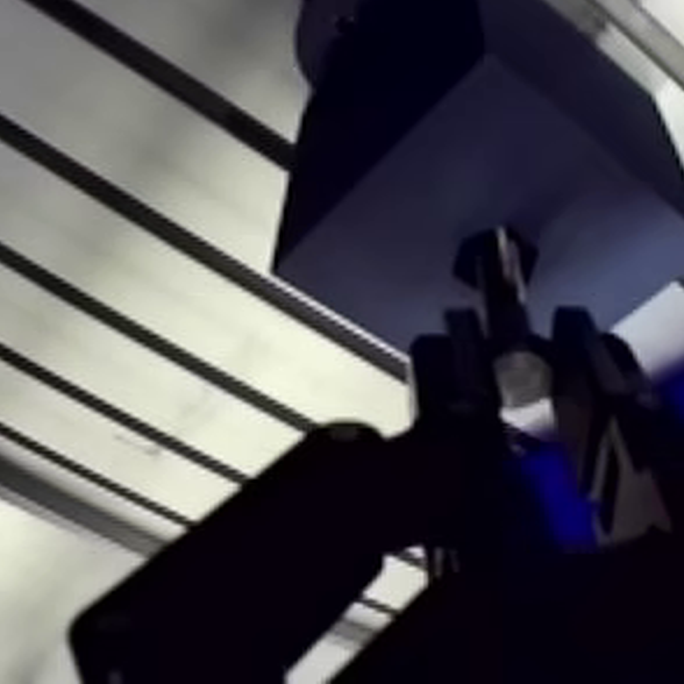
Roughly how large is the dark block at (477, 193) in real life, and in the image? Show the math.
Real span ≈ 10.2 cm
Edge pixels: (324, 66), (625, 315)
Apparent span = sqrt((625 - 324)^2 + (315 - 66)^2) = 391 px
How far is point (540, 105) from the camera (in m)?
0.175
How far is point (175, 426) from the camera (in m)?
0.358
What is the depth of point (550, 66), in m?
0.192
